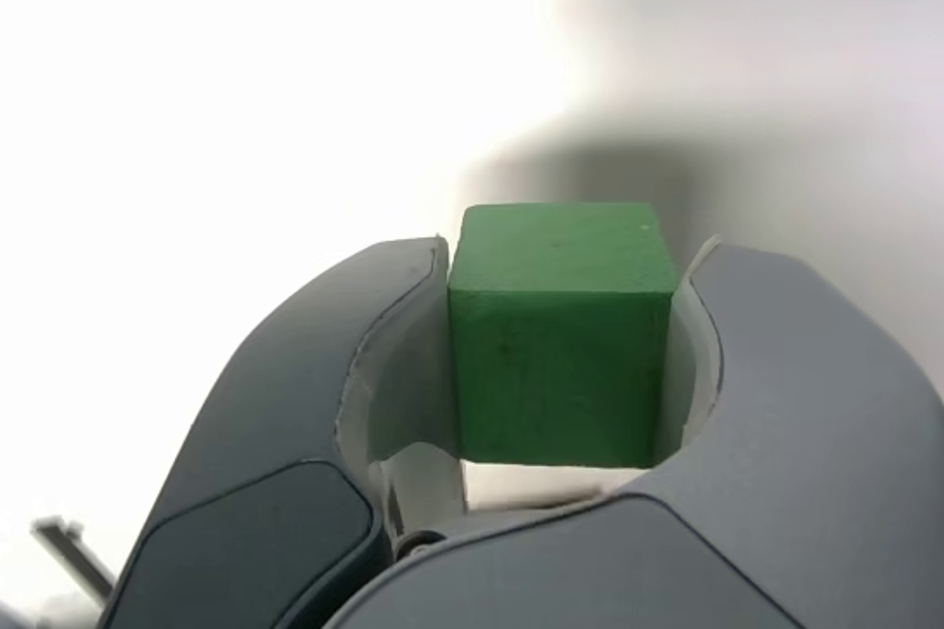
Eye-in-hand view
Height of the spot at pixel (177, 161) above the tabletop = 0.000m
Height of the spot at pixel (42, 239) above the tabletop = 0.000m
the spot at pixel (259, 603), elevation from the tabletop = 0.176m
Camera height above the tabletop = 0.212m
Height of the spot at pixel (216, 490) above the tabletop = 0.164m
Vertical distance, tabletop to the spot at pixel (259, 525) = 0.168m
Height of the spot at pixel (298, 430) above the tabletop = 0.155m
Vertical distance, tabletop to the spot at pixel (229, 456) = 0.158m
